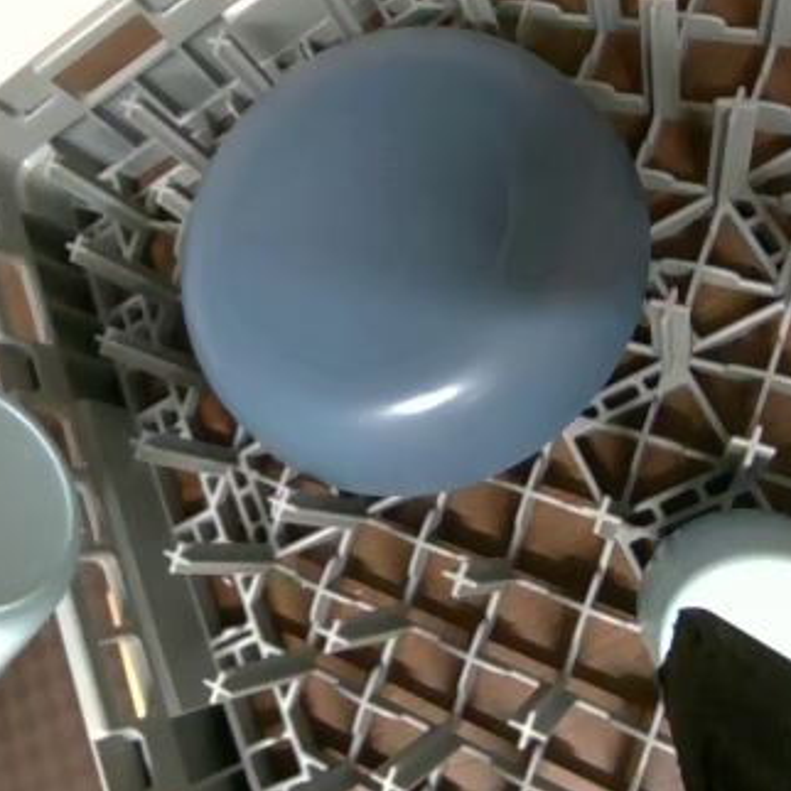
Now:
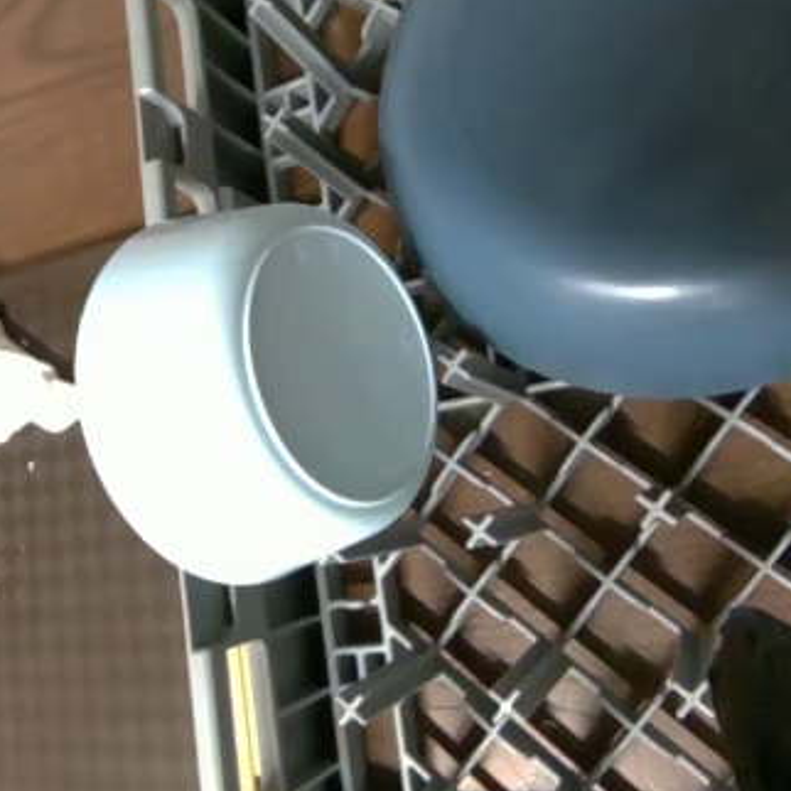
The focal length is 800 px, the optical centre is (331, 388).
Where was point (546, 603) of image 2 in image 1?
[434, 694]
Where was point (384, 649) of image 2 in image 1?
[304, 778]
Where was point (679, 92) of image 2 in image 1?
[388, 258]
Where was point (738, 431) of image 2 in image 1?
[537, 501]
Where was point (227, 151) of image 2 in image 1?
[79, 369]
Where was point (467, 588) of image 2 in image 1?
[359, 698]
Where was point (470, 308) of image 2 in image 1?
[286, 453]
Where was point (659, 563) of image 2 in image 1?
[514, 631]
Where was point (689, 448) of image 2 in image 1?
[507, 525]
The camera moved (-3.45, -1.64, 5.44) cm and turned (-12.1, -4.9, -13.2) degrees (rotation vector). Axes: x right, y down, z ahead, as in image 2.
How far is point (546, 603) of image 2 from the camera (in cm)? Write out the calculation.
Match in image 1: (434, 694)
Lens distortion: small
Without the rotation = (434, 694) rotated by (12.1, 4.9, 13.2) degrees = (445, 538)
Shift in x = 445 - 546 = -101 px
Pixels from centre = 445 - 331 = 114 px
Depth = (focal length × move right - pixels from centre × move ahead) / shift = (800 × (-3.45) - 114 × 5.44) / (-101) = (-2760 - 620.16) / (-101) = -3380.16 / (-101) = 33.5 cm
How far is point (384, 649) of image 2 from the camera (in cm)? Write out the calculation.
Match in image 1: (304, 778)
Lens distortion: small
Without the rotation = (304, 778) rotated by (12.1, 4.9, 13.2) degrees = (308, 579)
Shift in x = 308 - 384 = -76 px
Pixels from centre = 308 - 331 = -23 px
Depth = (focal length × move right - pixels from centre × move ahead) / shift = (800 × (-3.45) - (-23) × 5.44) / (-76) = (-2760 - (-125.12)) / (-76) = -2634.88 / (-76) = 34.7 cm
